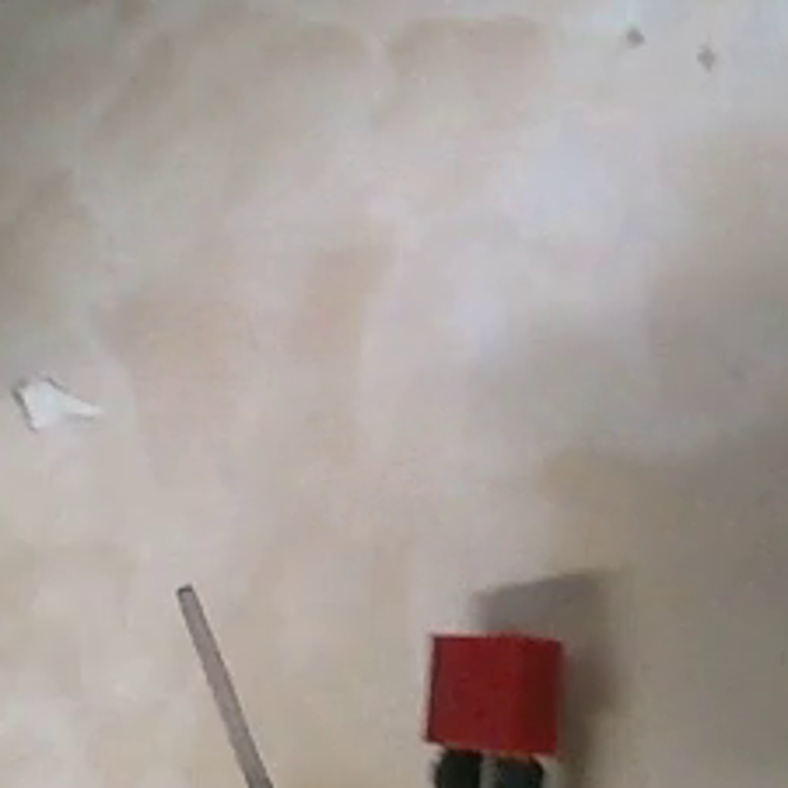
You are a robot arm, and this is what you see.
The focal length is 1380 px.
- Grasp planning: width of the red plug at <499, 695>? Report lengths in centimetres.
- 1.3 centimetres
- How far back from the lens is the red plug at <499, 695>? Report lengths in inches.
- 4.9 inches
